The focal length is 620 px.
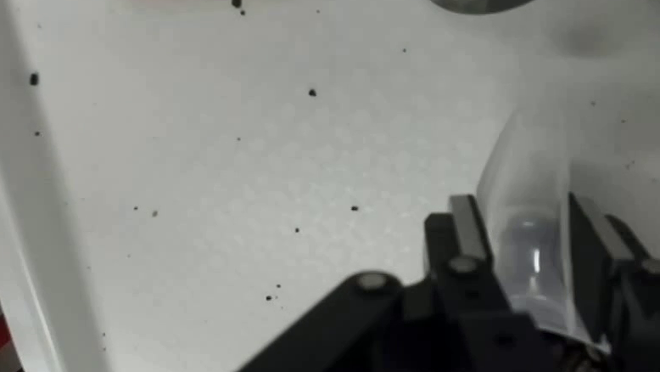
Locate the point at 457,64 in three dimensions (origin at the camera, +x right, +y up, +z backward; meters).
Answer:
(0.047, 0.044, -0.223)

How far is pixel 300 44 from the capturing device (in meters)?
0.25

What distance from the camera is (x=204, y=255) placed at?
1.048 ft

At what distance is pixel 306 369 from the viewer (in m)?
0.10

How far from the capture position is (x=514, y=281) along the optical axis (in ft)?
0.55

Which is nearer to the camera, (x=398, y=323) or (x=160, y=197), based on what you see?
(x=398, y=323)

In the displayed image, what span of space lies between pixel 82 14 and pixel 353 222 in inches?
5.87

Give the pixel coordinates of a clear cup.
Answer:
(534, 251)

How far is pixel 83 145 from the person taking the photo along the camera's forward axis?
0.32 metres

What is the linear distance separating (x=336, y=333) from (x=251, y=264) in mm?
205

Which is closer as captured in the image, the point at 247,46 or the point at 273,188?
the point at 247,46

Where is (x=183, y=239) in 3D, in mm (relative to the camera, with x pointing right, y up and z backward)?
(-72, -26, -321)

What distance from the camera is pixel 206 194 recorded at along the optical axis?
0.987ft

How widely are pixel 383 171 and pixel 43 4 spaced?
17.0 cm

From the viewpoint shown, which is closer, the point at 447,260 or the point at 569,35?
the point at 447,260

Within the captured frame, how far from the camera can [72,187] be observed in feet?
1.10

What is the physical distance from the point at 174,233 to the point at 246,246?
41mm

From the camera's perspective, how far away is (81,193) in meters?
0.34
